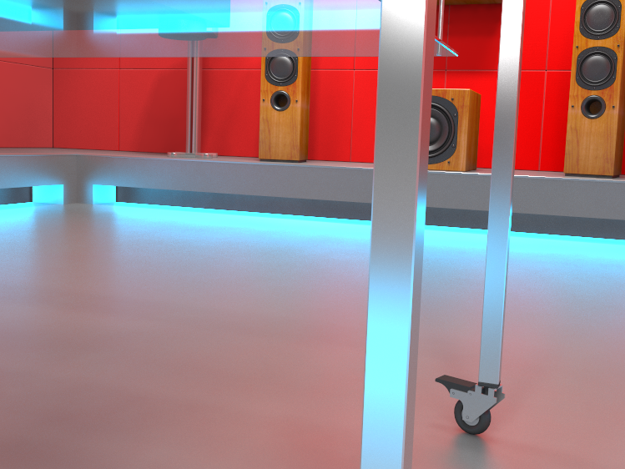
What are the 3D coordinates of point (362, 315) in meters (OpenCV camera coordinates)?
(0.11, 0.17, 1.58)

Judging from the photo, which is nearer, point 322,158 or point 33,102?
point 322,158

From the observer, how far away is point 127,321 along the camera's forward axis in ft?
4.76

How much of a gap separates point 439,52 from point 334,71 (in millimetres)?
3246

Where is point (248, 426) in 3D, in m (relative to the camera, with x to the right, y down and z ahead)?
(-0.08, 0.24, 0.95)

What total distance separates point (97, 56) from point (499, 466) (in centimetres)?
77

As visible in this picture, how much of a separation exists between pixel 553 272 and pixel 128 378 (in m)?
1.48

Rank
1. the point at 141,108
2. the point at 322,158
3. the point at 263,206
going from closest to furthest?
the point at 263,206
the point at 322,158
the point at 141,108

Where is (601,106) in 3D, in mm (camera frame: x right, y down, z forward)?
(1220, -541, 3111)

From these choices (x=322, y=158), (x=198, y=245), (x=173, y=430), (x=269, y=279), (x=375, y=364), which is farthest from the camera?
(x=322, y=158)

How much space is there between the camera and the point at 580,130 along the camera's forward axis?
10.3 feet

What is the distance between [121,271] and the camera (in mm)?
1968

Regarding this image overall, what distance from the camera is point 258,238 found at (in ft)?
8.90

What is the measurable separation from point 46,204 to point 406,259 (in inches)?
138

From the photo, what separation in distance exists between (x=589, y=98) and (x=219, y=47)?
2.58m

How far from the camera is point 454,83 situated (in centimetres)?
382

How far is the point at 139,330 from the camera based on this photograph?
1394mm

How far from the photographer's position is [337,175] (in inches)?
129

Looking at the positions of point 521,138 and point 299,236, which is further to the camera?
point 521,138

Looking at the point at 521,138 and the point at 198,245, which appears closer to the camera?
the point at 198,245

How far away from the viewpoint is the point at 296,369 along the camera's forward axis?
119cm

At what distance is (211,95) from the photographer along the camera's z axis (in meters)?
4.32

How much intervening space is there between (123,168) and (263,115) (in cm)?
74
